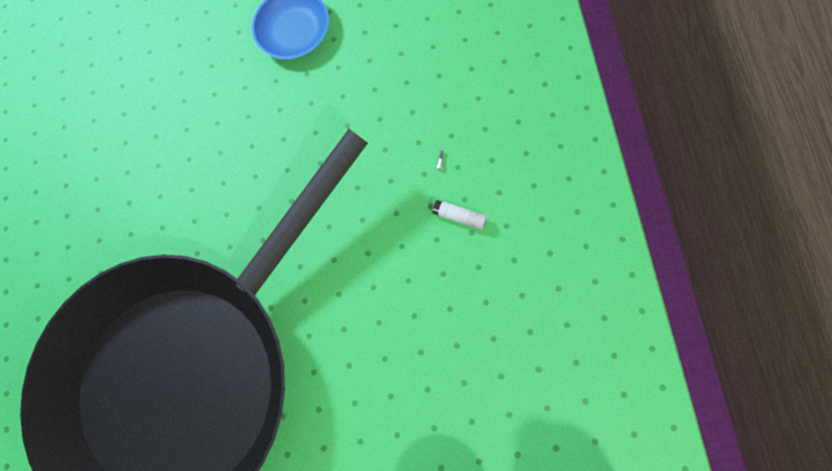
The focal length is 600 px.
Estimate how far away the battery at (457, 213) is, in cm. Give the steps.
Physical span ~ 5.0 cm
Endpoints: (434, 206), (485, 223)
Span in pixels = sqrt((485 - 434)**2 + (223 - 206)**2) = 54 px
Depth = focal length * physical span / span in pixels = 600 * 5.0 / 54 = 55.6 cm
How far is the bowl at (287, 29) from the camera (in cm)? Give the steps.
Physical span ~ 7.9 cm
Endpoints: (251, 29), (326, 29)
Span in pixels = 326 - 251 = 75 px
Depth = focal length * physical span / span in pixels = 600 * 7.9 / 75 = 63.2 cm
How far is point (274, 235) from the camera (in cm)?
52.8
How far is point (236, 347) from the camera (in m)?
0.558
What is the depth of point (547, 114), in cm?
58.4
